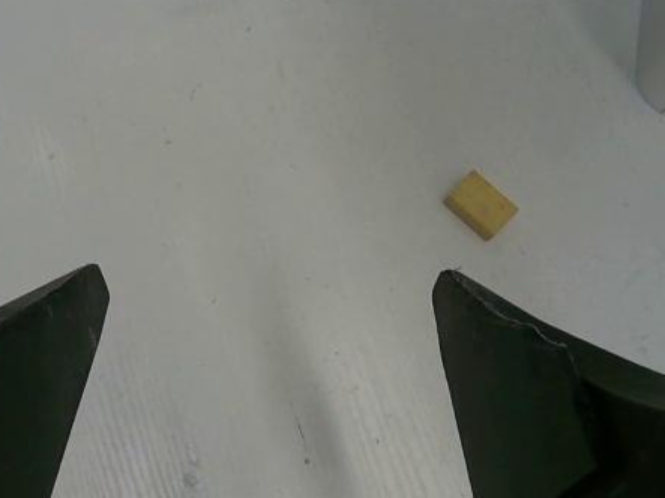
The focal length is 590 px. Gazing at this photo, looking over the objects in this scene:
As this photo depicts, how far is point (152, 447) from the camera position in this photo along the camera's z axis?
0.910 feet

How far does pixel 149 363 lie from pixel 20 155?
14.1 cm

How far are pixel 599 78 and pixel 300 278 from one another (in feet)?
0.721

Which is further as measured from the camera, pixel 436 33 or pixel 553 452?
pixel 436 33

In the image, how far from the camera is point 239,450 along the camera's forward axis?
0.280m

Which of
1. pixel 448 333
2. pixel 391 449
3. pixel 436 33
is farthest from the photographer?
pixel 436 33

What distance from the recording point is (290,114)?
33.6cm

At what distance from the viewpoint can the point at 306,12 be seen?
1.178 feet

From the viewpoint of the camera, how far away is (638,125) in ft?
1.153

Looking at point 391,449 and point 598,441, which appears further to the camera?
point 391,449

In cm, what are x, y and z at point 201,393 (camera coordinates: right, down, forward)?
(-6.4, 7.0, 28.7)

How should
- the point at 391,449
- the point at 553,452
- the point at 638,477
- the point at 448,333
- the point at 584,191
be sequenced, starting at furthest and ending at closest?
the point at 584,191, the point at 391,449, the point at 448,333, the point at 553,452, the point at 638,477

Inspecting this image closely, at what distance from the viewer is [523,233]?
32.5 cm

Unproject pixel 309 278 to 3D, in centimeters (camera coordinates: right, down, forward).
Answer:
(-1.2, 1.5, 30.8)

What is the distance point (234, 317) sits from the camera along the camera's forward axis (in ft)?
0.981

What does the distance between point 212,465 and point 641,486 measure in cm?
24.1

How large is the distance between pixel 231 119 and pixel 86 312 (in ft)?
0.710

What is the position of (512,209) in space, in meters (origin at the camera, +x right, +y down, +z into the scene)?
(0.094, -0.021, 0.315)

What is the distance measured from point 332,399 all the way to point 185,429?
0.072m

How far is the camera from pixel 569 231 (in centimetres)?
32.7

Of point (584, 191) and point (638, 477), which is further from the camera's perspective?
point (584, 191)

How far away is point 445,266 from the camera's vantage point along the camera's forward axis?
31.6cm

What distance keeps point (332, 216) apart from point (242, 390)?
4.02 inches
